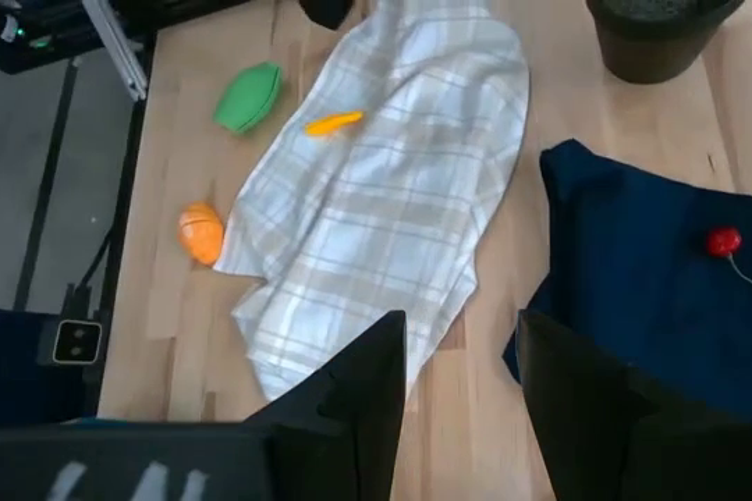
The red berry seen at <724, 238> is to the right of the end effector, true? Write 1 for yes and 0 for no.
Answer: 1
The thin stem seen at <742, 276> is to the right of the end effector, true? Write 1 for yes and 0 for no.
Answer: 1
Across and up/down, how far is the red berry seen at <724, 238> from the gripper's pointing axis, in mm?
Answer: The sideways and vertical offset from the gripper's axis to the red berry seen at <724, 238> is 208 millimetres to the right and 52 millimetres down.
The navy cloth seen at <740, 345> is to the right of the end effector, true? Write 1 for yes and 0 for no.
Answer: 1
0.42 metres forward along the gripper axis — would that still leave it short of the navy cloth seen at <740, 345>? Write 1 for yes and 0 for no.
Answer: 0
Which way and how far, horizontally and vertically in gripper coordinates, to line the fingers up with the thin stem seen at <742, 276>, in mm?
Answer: Move the gripper 222 millimetres to the right and 78 millimetres down.
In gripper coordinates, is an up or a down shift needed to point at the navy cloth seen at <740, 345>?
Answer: You'd move down.
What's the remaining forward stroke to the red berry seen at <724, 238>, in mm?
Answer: Something like 214 millimetres.
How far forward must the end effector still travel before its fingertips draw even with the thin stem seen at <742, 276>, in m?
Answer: 0.206 metres ahead.
